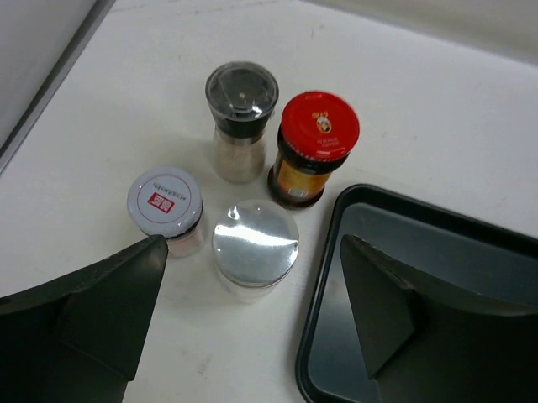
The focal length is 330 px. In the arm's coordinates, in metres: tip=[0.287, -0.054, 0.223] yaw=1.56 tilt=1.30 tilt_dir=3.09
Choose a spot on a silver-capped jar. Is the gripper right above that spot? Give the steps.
Silver-capped jar: pixel (256, 234)
Spot straight below the gripper: (242, 271)
Offset right in the picture ≈ 0.008 m
Offset up in the picture ≈ 0.023 m
Picture right, in the arm's axes = (cos(yaw), sin(yaw)) = (cos(1.56), sin(1.56)) = (0.011, 1.000)
Picture up, in the arm's axes = (-sin(yaw), cos(yaw)) = (-1.000, 0.011)
Move = offset right × picture right + offset up × picture up = 0.008 × (0.011, 1.000) + 0.023 × (-1.000, 0.011) = (-0.023, 0.008) m
Goal = tip + move = (0.287, -0.054) + (-0.023, 0.008) = (0.264, -0.046) m
Length of the move = √((-0.023)² + 0.008²) = 0.024 m
Lined up (within 0.02 m)? 0.024 ≥ 0.02, so no
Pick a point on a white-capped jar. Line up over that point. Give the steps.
White-capped jar: pixel (165, 205)
Spot straight below the gripper: (242, 271)
Offset right in the picture ≈ -0.063 m
Offset up in the picture ≈ 0.065 m
Picture right, in the arm's axes = (cos(yaw), sin(yaw)) = (cos(1.56), sin(1.56)) = (0.011, 1.000)
Picture up, in the arm's axes = (-sin(yaw), cos(yaw)) = (-1.000, 0.011)
Move = offset right × picture right + offset up × picture up = -0.063 × (0.011, 1.000) + 0.065 × (-1.000, 0.011) = (-0.066, -0.062) m
Goal = tip + move = (0.287, -0.054) + (-0.066, -0.062) = (0.221, -0.116) m
Length of the move = √((-0.066)² + (-0.062)²) = 0.091 m
Already lined up (within 0.02 m)? 0.091 ≥ 0.02, so no
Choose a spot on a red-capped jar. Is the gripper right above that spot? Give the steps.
Red-capped jar: pixel (318, 130)
Spot straight below the gripper: (242, 271)
Offset right in the picture ≈ 0.058 m
Offset up in the picture ≈ 0.118 m
Picture right, in the arm's axes = (cos(yaw), sin(yaw)) = (cos(1.56), sin(1.56)) = (0.011, 1.000)
Picture up, in the arm's axes = (-sin(yaw), cos(yaw)) = (-1.000, 0.011)
Move = offset right × picture right + offset up × picture up = 0.058 × (0.011, 1.000) + 0.118 × (-1.000, 0.011) = (-0.117, 0.059) m
Goal = tip + move = (0.287, -0.054) + (-0.117, 0.059) = (0.170, 0.005) m
Length of the move = √((-0.117)² + 0.059²) = 0.131 m
Lined up (within 0.02 m)? 0.131 ≥ 0.02, so no
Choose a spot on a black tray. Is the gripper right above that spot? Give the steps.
Black tray: pixel (488, 259)
Spot straight below the gripper: (242, 271)
Offset right in the picture ≈ 0.297 m
Offset up in the picture ≈ 0.050 m
Picture right, in the arm's axes = (cos(yaw), sin(yaw)) = (cos(1.56), sin(1.56)) = (0.011, 1.000)
Picture up, in the arm's axes = (-sin(yaw), cos(yaw)) = (-1.000, 0.011)
Move = offset right × picture right + offset up × picture up = 0.297 × (0.011, 1.000) + 0.050 × (-1.000, 0.011) = (-0.047, 0.298) m
Goal = tip + move = (0.287, -0.054) + (-0.047, 0.298) = (0.240, 0.244) m
Length of the move = √((-0.047)² + 0.298²) = 0.302 m
Lined up (within 0.02 m)? 0.302 ≥ 0.02, so no
